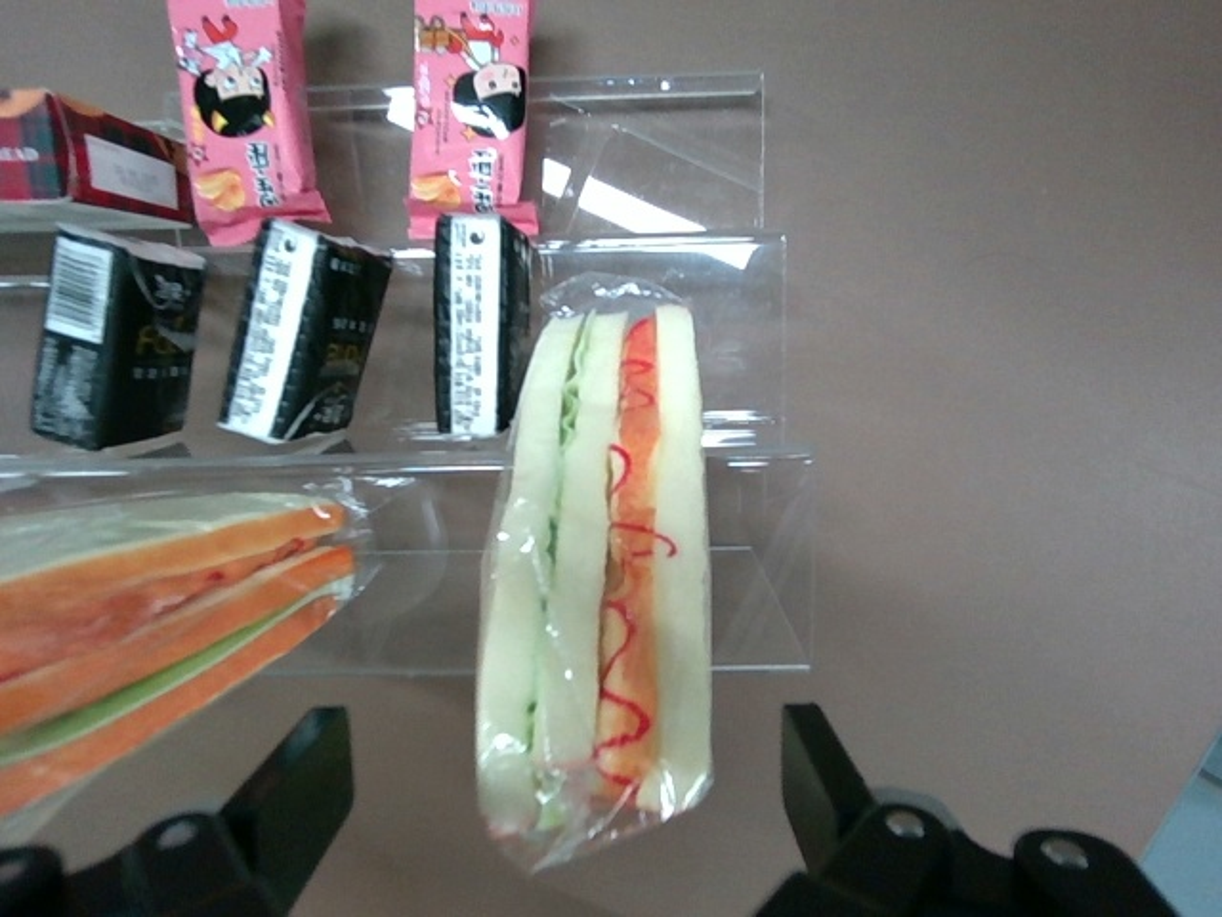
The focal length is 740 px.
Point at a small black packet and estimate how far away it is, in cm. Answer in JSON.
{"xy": [111, 377], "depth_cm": 25.5}
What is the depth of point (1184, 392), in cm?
38.0
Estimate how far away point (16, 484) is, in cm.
25.1
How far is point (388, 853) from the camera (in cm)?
43.1
